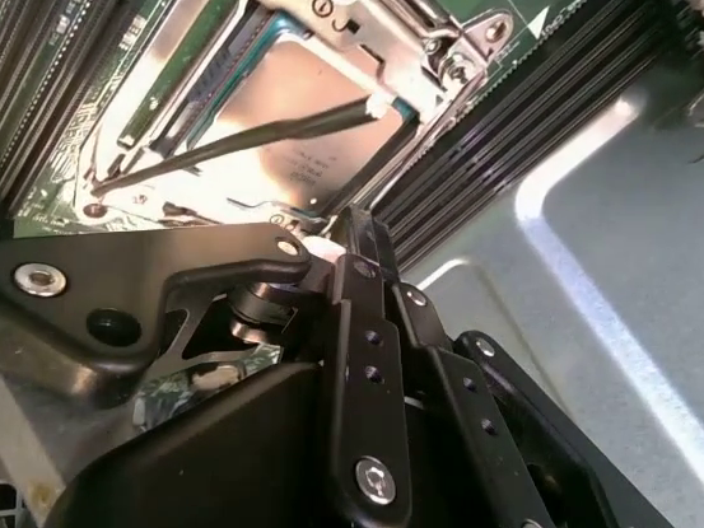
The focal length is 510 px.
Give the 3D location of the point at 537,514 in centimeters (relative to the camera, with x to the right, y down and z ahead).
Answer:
(2.5, 3.4, 6.8)

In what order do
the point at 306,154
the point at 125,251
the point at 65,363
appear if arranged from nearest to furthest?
the point at 65,363, the point at 125,251, the point at 306,154

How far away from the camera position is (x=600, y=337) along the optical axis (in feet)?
0.510

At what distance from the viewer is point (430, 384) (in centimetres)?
9.0

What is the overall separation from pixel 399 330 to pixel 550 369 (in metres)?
0.079

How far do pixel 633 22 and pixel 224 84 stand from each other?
0.355ft

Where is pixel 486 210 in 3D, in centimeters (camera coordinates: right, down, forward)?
(4.9, -2.0, 18.5)

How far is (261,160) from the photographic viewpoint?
12.0 centimetres

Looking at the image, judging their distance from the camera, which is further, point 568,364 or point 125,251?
point 568,364

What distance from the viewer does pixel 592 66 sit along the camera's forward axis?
5.59 inches

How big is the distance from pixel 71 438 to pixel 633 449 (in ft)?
0.469

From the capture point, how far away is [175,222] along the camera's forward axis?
0.132 meters

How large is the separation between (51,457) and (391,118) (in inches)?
3.92

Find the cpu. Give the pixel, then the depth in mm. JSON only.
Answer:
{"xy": [275, 89], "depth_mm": 107}

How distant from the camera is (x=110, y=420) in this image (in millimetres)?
67

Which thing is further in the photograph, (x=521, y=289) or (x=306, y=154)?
(x=521, y=289)

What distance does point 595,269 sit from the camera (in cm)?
16.2

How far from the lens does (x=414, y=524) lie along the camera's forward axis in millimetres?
65
